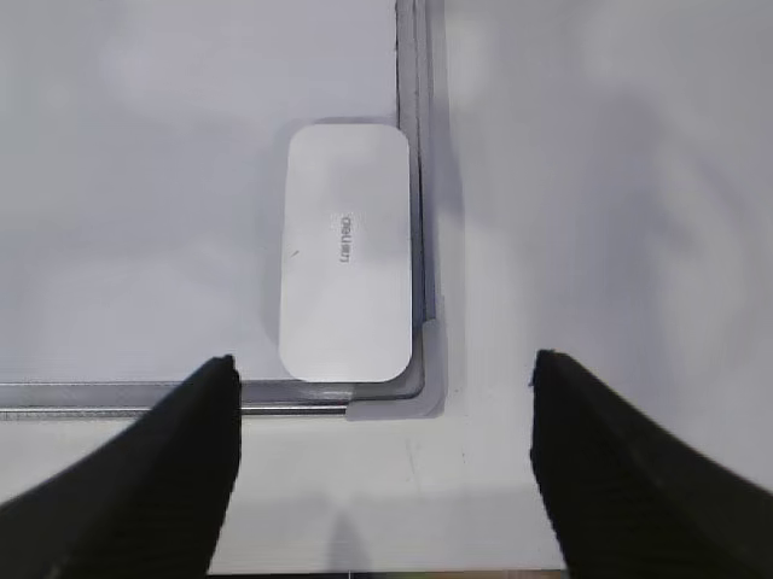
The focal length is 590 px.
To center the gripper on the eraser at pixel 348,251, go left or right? left
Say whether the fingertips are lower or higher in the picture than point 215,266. lower
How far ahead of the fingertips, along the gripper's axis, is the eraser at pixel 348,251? 16.5 cm
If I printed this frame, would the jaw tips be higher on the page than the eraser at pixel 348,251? no
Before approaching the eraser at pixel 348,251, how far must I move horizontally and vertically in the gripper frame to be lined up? left by 1.4 cm and down by 3.9 cm
